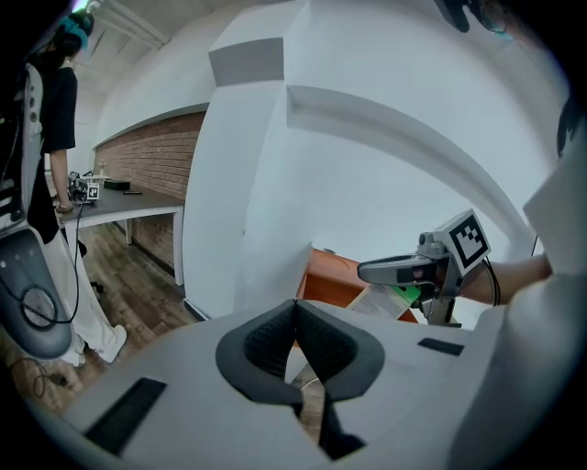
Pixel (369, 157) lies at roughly 65.6 cm from the camera.
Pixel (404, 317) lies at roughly 22.6 cm from the camera.
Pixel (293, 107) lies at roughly 65.2 cm from the camera.
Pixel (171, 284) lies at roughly 103.4 cm from the camera.
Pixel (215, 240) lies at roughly 67.1 cm from the camera.
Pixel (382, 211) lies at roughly 69.7 cm from the camera.
